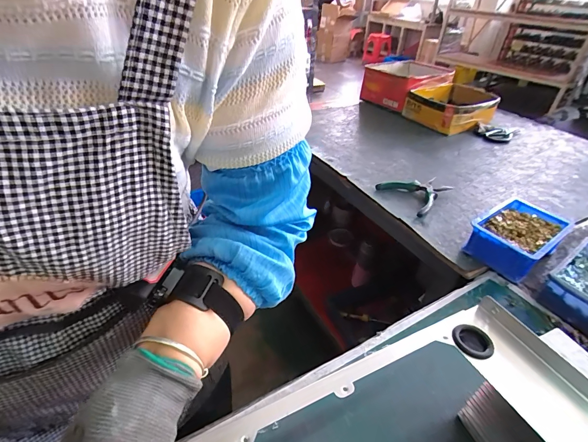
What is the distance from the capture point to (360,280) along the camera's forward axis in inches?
43.19

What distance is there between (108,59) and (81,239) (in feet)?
0.315

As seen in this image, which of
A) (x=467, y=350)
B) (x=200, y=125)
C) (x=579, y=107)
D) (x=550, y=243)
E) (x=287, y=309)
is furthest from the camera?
(x=579, y=107)

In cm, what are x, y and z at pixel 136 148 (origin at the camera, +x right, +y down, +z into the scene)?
(-8.6, -4.0, 17.8)

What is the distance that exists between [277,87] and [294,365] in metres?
1.063

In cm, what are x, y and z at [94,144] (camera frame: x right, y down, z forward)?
(-10.2, -3.9, 16.6)

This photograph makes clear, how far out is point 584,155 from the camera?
34.20 inches

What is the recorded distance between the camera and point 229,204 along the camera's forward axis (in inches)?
11.79

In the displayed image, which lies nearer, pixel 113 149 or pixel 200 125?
pixel 113 149

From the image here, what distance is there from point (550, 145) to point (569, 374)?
2.724ft

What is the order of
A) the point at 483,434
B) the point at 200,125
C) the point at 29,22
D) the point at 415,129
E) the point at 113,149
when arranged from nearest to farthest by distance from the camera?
the point at 29,22, the point at 113,149, the point at 200,125, the point at 483,434, the point at 415,129

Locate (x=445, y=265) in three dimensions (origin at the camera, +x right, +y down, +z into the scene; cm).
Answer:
(24.3, 7.1, 52.1)

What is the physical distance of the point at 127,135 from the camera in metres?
0.171

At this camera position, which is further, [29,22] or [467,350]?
[467,350]

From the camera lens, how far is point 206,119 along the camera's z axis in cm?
21.5

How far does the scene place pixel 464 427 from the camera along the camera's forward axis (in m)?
0.317

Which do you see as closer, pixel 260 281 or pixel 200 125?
pixel 200 125

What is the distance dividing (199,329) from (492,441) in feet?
0.898

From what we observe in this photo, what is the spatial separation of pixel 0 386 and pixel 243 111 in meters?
0.297

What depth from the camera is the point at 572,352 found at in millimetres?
263

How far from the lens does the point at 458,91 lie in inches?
39.01

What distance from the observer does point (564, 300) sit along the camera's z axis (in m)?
0.418

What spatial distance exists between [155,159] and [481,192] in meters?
0.670
